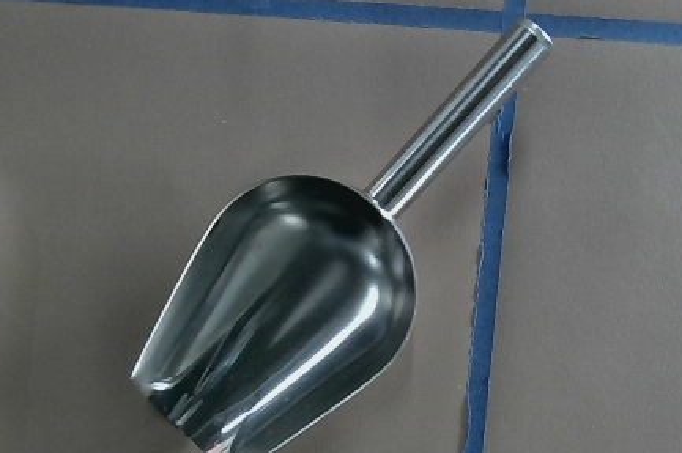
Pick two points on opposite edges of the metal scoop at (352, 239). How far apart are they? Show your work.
Actual span ≈ 24.2 cm
Edge pixels: (171, 421), (550, 43)
Span in the image = √((550 − 171)² + (421 − 43)²) = 535 px
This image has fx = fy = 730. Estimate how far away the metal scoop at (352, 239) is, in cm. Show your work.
Depth = focal length × actual span / span in the image = 730 × 24.2 / 535 = 33.0 cm
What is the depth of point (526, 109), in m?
0.355
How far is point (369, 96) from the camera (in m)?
0.359
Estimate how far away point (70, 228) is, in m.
0.368
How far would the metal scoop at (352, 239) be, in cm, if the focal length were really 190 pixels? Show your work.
Depth = focal length × actual span / span in the image = 190 × 24.2 / 535 = 8.6 cm
